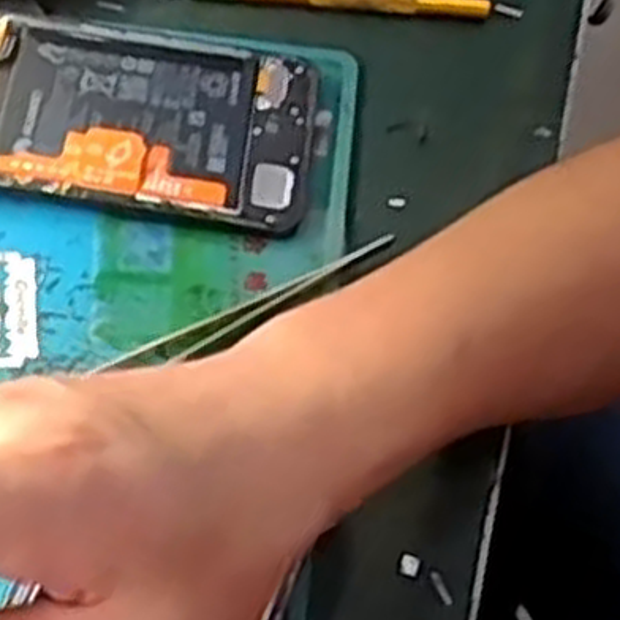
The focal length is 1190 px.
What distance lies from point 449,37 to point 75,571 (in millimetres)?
298

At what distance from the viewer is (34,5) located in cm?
43.5

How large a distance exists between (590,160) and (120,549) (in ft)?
0.658

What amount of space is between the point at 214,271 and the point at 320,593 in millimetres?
111

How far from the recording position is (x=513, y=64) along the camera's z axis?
45.9 centimetres

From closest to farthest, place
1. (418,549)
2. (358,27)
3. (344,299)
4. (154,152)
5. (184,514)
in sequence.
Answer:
(184,514)
(344,299)
(418,549)
(154,152)
(358,27)

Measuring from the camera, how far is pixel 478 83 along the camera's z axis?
0.454 m

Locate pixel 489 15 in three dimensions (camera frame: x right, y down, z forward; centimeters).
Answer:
(6.8, -11.4, 46.6)

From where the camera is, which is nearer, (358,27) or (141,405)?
(141,405)

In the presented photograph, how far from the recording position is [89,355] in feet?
1.258

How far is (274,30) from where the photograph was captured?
45.0cm

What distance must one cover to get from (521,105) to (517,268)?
137mm

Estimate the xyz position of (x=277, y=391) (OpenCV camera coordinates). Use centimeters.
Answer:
(-0.8, 1.9, 28.0)

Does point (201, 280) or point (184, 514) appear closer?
point (184, 514)

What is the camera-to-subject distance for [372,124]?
17.29 inches

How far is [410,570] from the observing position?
0.368 metres

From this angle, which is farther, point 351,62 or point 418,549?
point 351,62

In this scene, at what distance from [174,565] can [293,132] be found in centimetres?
21.4

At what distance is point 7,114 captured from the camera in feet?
1.333

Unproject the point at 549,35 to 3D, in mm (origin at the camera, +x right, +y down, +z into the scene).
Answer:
(90, -105, 464)

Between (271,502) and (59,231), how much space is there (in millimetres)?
175

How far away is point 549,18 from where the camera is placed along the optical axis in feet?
1.538

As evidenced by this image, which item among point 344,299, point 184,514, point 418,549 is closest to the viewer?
point 184,514
